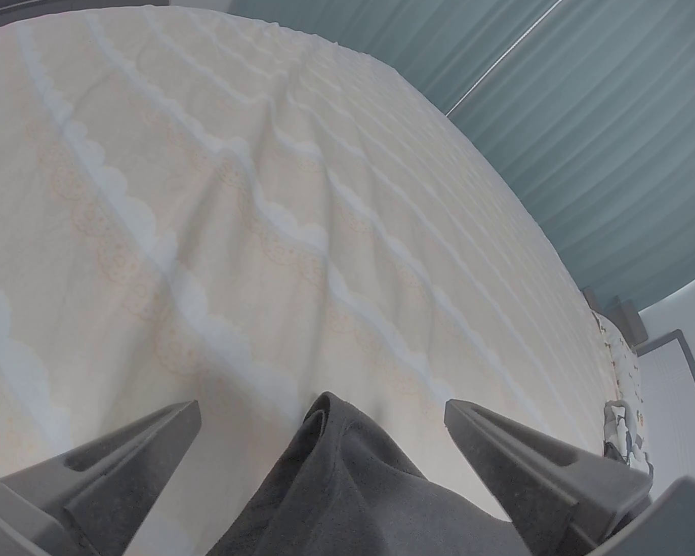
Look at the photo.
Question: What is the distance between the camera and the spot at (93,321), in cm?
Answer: 7.3

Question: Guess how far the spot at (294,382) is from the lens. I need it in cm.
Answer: 11.5

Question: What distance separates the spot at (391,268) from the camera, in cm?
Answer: 20.1

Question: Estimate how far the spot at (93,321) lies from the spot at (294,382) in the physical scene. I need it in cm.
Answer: 9.0

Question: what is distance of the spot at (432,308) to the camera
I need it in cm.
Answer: 21.0

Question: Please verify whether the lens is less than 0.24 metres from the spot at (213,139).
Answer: Yes

